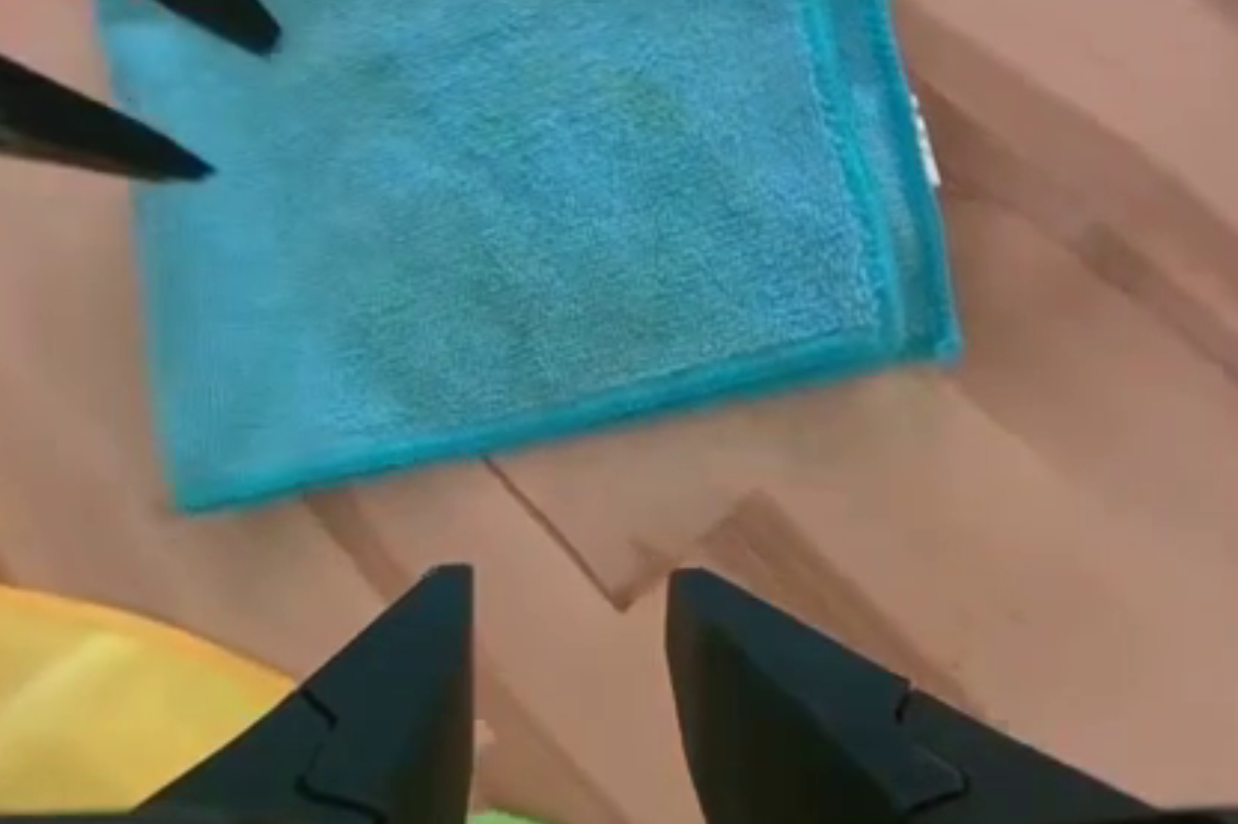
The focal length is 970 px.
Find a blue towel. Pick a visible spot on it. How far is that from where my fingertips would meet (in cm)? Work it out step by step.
Where the fingertips would meet: at (597, 608), depth: about 10.9 cm
Blue towel: at (557, 221), depth: about 23.5 cm
Ahead = object depth - fingertip depth = 23.5 - 10.9 = 12.6 cm
Right of the fingertips: about 0.3 cm
Down from the fingertips: about -7.2 cm
Distance = sqrt(ahead^2 + right^2 + down^2) = sqrt(12.6^2 + 0.3^2 + (-7.2)^2) = 14.5 cm
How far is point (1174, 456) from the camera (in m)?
0.19
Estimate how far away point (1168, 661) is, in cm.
18.9
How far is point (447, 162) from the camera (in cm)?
24.6
